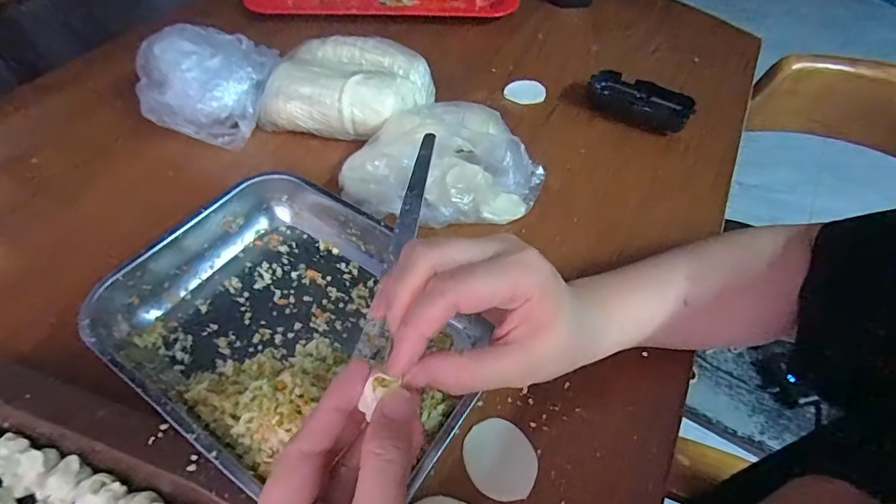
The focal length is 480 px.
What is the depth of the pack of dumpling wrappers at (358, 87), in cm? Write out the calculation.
Opposite edges: (262, 92), (436, 91)
Physical size ≈ 17.9 cm
Apparent size = √((436 − 262)² + (92 − 91)²) = 174 px
Depth = focal length × physical size ÷ apparent size = 480 × 17.9 ÷ 174 = 49.4 cm
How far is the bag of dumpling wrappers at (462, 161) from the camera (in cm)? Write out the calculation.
Opposite edges: (337, 180), (544, 169)
Physical size ≈ 18.6 cm
Apparent size = √((544 − 337)² + (180 − 169)²) = 207 px
Depth = focal length × physical size ÷ apparent size = 480 × 18.6 ÷ 207 = 43.1 cm
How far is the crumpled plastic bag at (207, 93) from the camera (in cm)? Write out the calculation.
Opposite edges: (135, 57), (259, 101)
Physical size ≈ 13.2 cm
Apparent size = √((259 − 135)² + (101 − 57)²) = 132 px
Depth = focal length × physical size ÷ apparent size = 480 × 13.2 ÷ 132 = 48.0 cm
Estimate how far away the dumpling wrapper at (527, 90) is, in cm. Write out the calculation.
Opposite edges: (502, 92), (546, 92)
Physical size ≈ 5.1 cm
Apparent size = 546 − 502 = 44 px
Depth = focal length × physical size ÷ apparent size = 480 × 5.1 ÷ 44 = 55.6 cm
